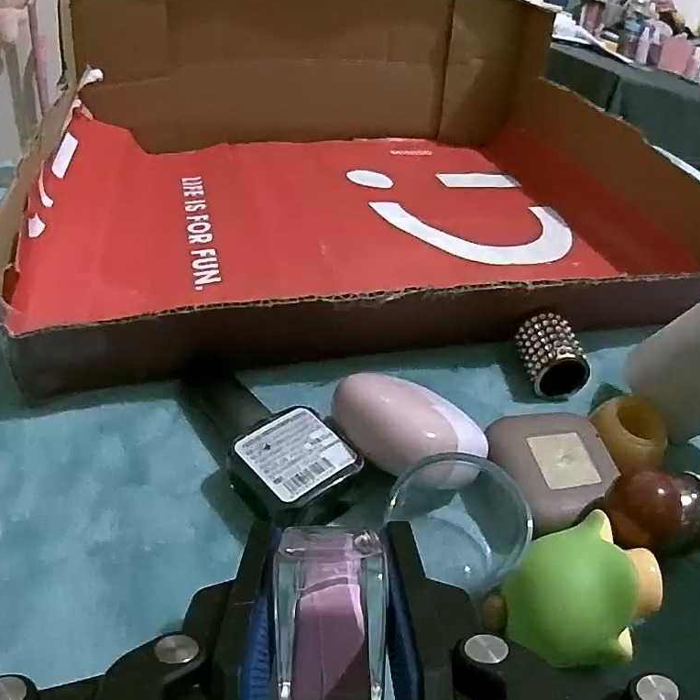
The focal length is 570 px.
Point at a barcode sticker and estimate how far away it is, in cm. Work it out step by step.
Pixel: (293, 453)
Opposite edges: (258, 476), (331, 430)
Size in the image = √((331 - 258)² + (476 - 430)²) = 86 px
True size ≈ 2.8 cm
Depth = focal length × true size / size in the image = 570 × 2.8 / 86 = 18.6 cm
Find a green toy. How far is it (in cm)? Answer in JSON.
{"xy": [573, 598], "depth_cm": 13.1}
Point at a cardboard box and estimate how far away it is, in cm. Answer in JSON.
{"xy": [333, 61], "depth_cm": 37.2}
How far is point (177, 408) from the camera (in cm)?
20.6
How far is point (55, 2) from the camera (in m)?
0.976
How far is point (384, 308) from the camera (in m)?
0.205
